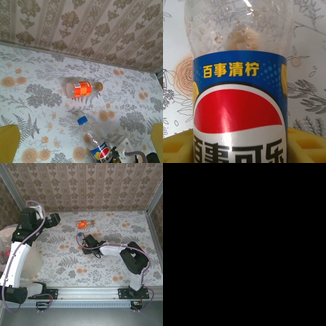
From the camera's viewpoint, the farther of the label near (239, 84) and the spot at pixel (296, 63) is the spot at pixel (296, 63).
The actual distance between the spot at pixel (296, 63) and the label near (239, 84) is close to 3.6 in.
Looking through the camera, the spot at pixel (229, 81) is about 2.2 in away.
